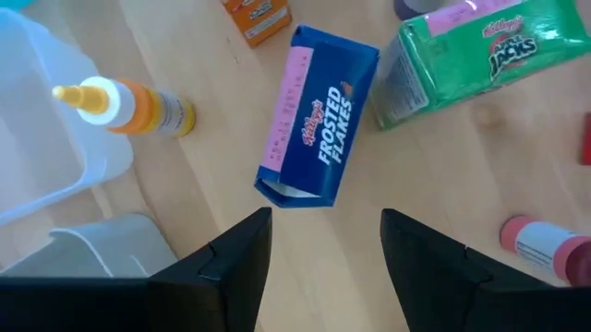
Prompt: Does moving the pink-capped bottle at pixel (545,241) leftward, as the camera sees it, eat into the gap between it and the yellow-capped orange bottle at pixel (129,106)?
Response: Yes

Prompt: If the camera were centred on the yellow-capped orange bottle at pixel (129,106) and should pan to centre the pink-capped bottle at pixel (545,241), which pan direction would be an error, right or left?
Response: Left

